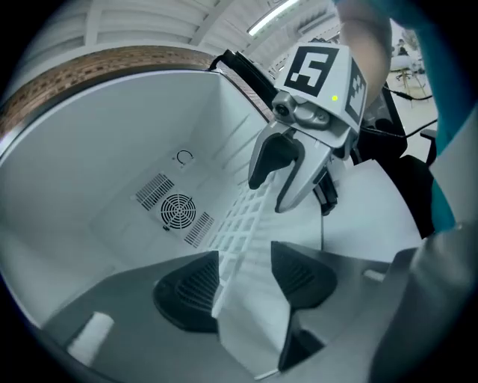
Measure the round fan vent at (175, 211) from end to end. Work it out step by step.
Physical size ≈ 7.9 cm
Endpoints: (160, 211), (196, 211)
Apparent size = 196 - 160 = 36 px
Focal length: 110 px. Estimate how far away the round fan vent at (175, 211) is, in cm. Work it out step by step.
Depth = focal length * physical size / apparent size = 110 * 7.9 / 36 = 24.1 cm
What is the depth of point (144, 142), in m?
0.159
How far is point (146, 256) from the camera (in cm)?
16.4
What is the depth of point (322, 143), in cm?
8.8
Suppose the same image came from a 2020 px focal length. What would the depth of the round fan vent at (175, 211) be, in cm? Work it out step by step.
Depth = focal length * physical size / apparent size = 2020 * 7.9 / 36 = 443.3 cm
